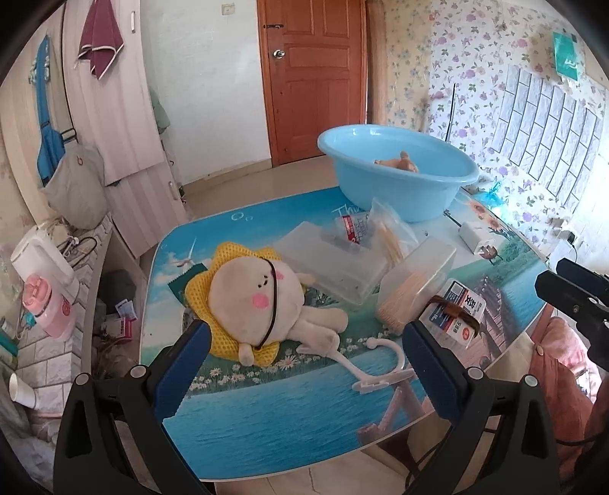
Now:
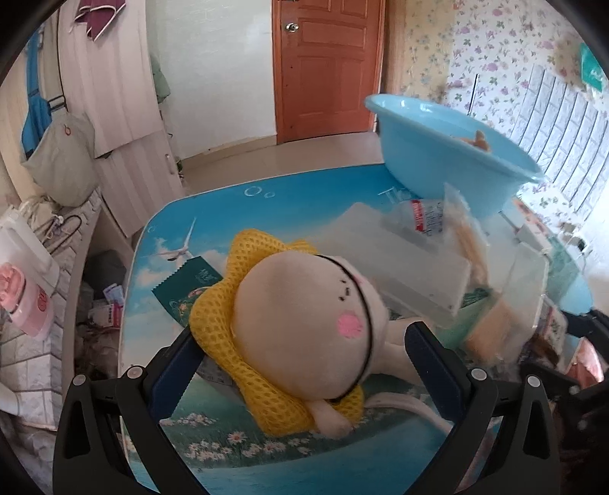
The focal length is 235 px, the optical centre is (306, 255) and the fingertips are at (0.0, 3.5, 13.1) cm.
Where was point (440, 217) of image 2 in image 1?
[369, 226]
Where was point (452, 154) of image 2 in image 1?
[376, 176]
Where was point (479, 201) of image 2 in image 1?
[412, 209]
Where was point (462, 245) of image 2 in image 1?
[385, 245]
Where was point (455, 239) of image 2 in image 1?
[379, 241]
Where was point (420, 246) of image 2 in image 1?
[345, 249]
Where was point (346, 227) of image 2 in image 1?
[292, 238]
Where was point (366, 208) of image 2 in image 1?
[310, 225]
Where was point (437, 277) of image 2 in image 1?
[352, 268]
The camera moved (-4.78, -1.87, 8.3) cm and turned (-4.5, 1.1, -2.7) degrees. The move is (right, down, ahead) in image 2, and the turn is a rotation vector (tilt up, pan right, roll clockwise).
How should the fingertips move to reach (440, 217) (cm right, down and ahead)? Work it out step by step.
Match in image 1: (369, 226)
Lens distortion: too large to triangulate
Depth ~ 18.0 cm
Right of the camera ~ 11.8 cm
Down from the camera ~ -3.3 cm
Offset = (right, down, depth) - fingertips = (11.8, -3.3, 18.0) - (0.0, 3.5, 13.1) = (11.8, -6.8, 4.9) cm
If I closed now, would that point be between the fingertips? no
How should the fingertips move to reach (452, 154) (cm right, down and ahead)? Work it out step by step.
Match in image 1: (376, 176)
Lens distortion: too large to triangulate
Depth ~ 16.1 cm
Right of the camera ~ 12.7 cm
Down from the camera ~ -8.8 cm
Offset = (right, down, depth) - fingertips = (12.7, -8.8, 16.1) - (0.0, 3.5, 13.1) = (12.7, -12.3, 3.0) cm
If I closed now, would that point be between the fingertips? no
